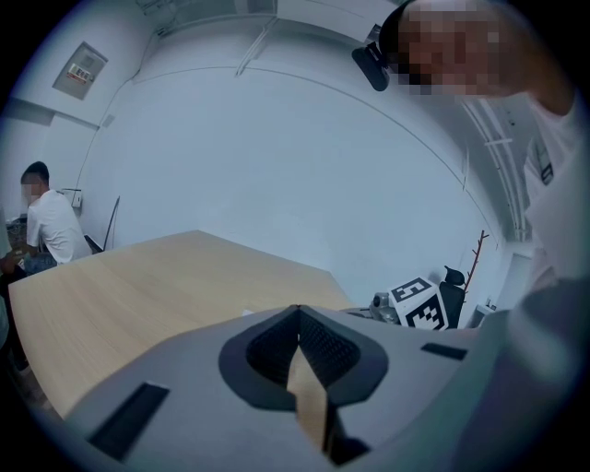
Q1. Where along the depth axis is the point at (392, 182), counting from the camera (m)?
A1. Its depth is about 0.882 m.

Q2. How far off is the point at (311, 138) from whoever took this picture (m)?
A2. Looks like 0.801 m.

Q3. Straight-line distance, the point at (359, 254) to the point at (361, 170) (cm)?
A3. Roughly 60.3 cm.

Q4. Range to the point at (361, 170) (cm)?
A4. Estimated at 85.5 cm.

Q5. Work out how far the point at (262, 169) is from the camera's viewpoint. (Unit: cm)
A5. That's 81.9 cm.

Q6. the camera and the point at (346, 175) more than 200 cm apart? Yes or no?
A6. no

